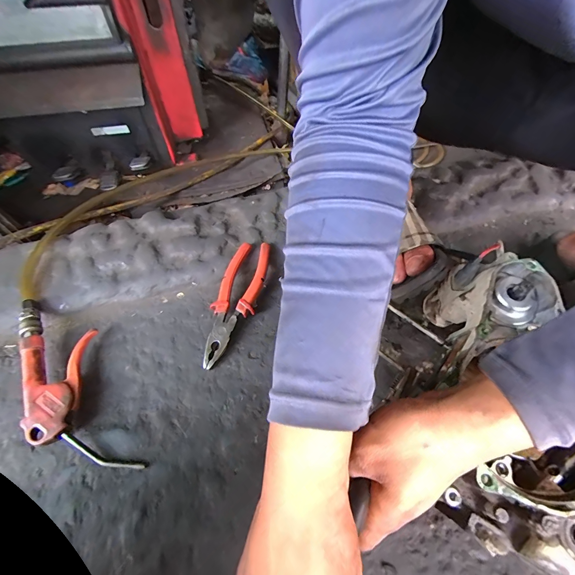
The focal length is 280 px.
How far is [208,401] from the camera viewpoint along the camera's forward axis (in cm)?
33.2

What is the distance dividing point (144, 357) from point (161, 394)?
0.192 feet

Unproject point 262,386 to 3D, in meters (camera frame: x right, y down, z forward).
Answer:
(-0.030, 0.118, 0.337)

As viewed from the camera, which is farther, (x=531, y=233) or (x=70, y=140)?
(x=70, y=140)

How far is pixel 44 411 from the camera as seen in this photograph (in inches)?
12.03

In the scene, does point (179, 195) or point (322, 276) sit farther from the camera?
point (179, 195)

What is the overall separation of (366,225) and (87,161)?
874 millimetres

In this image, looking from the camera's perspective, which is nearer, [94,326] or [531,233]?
[94,326]

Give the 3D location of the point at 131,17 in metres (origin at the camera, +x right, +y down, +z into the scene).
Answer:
(-0.336, -0.579, 0.606)

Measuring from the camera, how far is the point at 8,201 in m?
0.68

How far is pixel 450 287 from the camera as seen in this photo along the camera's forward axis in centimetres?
31.0

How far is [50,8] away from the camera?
502 mm

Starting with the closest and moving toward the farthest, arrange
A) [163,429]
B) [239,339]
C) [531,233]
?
1. [163,429]
2. [239,339]
3. [531,233]

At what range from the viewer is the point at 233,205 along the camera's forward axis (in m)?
0.51

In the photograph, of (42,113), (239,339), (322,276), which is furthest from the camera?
(42,113)

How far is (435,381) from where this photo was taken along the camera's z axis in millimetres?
257

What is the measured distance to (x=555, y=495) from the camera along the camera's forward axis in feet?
0.70

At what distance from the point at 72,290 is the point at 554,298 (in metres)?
0.57

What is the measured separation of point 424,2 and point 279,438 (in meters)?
0.24

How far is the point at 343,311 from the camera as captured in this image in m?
0.17

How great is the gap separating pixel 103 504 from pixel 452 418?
1.067ft

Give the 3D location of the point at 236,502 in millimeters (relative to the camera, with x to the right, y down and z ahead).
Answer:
(-49, 207, 272)

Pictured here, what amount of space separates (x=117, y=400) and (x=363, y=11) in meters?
0.41
